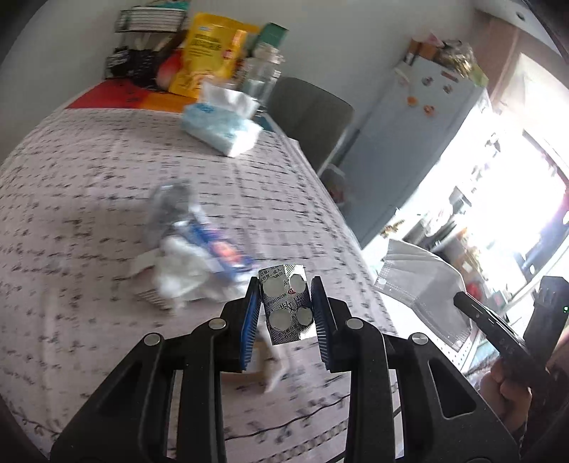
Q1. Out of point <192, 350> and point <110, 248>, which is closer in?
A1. Point <192, 350>

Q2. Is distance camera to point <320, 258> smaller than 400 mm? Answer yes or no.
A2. Yes

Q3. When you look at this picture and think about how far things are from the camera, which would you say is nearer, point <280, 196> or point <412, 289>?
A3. Point <412, 289>

